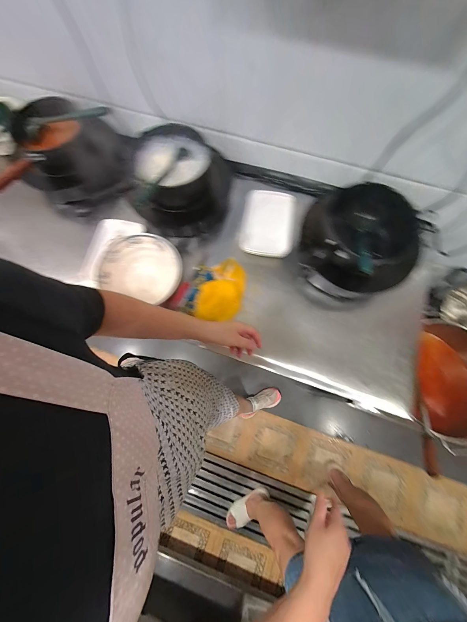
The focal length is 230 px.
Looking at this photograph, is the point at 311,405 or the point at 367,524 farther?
the point at 311,405

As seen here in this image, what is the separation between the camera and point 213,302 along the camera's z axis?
2.026 ft

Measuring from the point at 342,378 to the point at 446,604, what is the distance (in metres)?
0.456

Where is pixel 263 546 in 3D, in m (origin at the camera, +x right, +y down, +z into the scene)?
(0.139, 1.100, 1.074)

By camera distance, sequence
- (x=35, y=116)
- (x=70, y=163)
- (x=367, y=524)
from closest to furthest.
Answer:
(x=70, y=163) < (x=35, y=116) < (x=367, y=524)

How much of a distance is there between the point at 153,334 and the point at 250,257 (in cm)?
37.3

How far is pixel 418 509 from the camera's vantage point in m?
1.147

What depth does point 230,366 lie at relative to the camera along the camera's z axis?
133.2 centimetres

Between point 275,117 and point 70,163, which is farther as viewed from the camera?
point 275,117

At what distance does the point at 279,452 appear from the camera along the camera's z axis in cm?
122.5

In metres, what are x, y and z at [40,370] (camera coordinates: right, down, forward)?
(-0.136, 0.042, 0.161)

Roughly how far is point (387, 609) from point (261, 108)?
1425mm

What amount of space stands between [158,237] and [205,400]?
0.440 m

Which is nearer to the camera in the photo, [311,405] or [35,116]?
[35,116]

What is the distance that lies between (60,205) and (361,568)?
135.4 cm

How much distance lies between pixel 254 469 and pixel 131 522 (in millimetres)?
1219

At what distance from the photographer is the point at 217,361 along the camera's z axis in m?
1.323

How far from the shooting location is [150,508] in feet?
0.721

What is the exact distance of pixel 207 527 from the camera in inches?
44.10

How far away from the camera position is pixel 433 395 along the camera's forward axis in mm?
849

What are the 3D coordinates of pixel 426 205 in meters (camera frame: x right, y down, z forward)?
(0.562, -0.306, 0.668)

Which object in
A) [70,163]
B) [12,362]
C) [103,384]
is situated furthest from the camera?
[70,163]

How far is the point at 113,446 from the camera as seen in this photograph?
0.198 m
